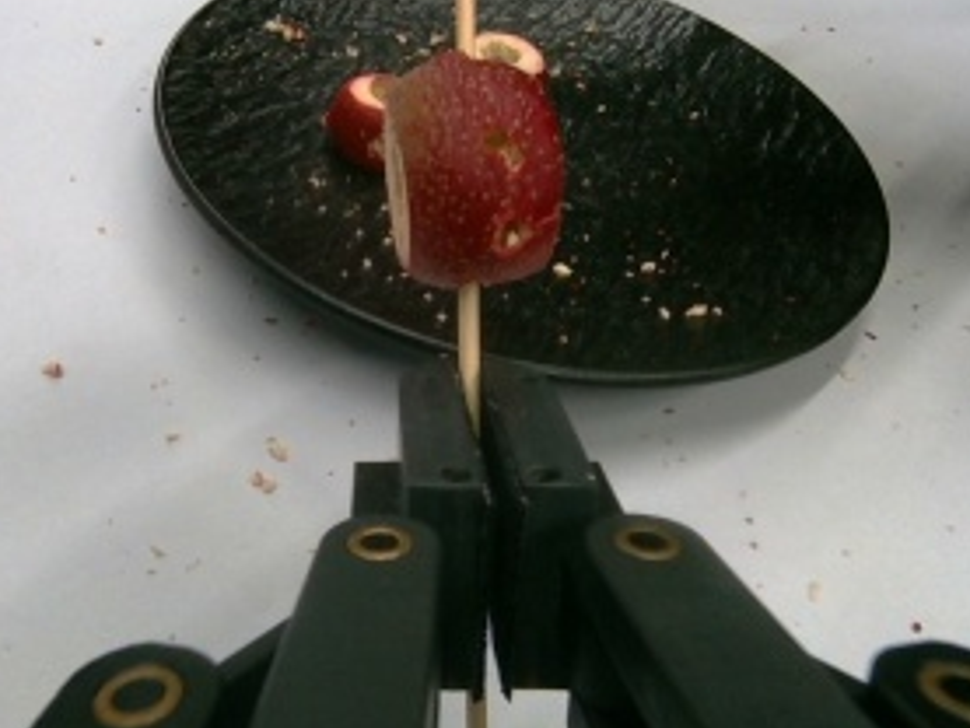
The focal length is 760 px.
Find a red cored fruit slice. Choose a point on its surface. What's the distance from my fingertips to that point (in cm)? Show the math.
Where the fingertips would meet: at (458, 422), depth ≈ 11.2 cm
Red cored fruit slice: at (474, 148), depth ≈ 8.4 cm
Forward = object depth - fingertip depth = 8.4 - 11.2 = -2.8 cm
Right of the fingertips ≈ -0.1 cm
Down from the fingertips ≈ -3.2 cm
Total distance = sqrt(forward^2 + right^2 + down^2) = sqrt((-2.8)^2 + (-0.1)^2 + (-3.2)^2) = 4.3 cm
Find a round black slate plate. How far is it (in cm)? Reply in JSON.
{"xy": [719, 253], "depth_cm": 20.4}
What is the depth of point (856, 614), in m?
0.15
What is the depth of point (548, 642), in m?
0.08
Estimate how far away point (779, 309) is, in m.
0.18
